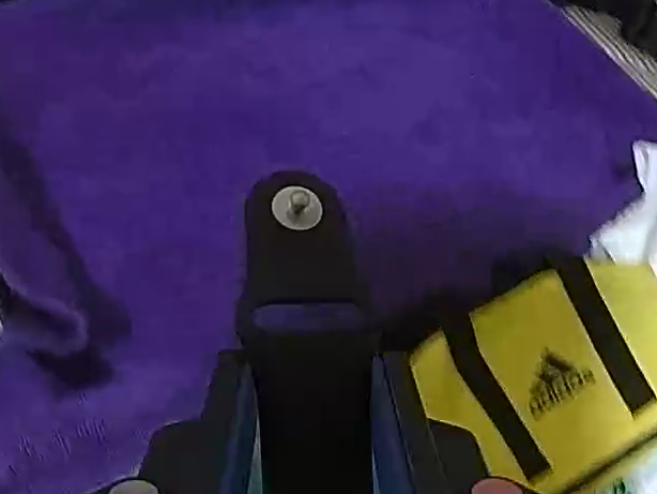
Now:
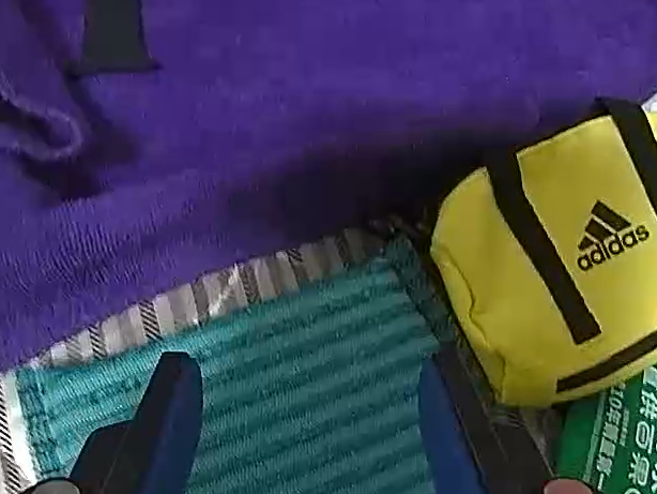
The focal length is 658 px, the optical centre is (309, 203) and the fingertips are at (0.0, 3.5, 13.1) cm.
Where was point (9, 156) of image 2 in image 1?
[24, 353]
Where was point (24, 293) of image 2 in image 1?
[48, 470]
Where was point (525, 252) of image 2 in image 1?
[480, 404]
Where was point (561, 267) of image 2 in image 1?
[513, 414]
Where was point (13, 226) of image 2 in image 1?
[33, 410]
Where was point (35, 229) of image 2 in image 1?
[55, 414]
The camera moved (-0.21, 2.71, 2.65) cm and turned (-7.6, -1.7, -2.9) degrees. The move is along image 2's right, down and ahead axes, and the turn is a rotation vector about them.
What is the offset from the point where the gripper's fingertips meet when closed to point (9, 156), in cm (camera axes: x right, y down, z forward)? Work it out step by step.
Same point in image 1: (24, 353)
Lens distortion: too large to triangulate
Depth by eye: about 15.6 cm
Right of the camera: about -7.7 cm
Down from the camera: about -1.2 cm
Offset = (right, down, depth) - fingertips = (-7.7, -1.2, 15.6) - (0.0, 3.5, 13.1) = (-7.7, -4.7, 2.5) cm
Between the fingers? no
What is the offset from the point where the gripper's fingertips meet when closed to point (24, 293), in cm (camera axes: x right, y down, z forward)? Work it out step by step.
Same point in image 1: (48, 470)
Lens distortion: too large to triangulate
Depth by eye: about 15.4 cm
Right of the camera: about -7.2 cm
Down from the camera: about 2.2 cm
Offset = (right, down, depth) - fingertips = (-7.2, 2.2, 15.4) - (0.0, 3.5, 13.1) = (-7.2, -1.3, 2.3) cm
Between the fingers? no
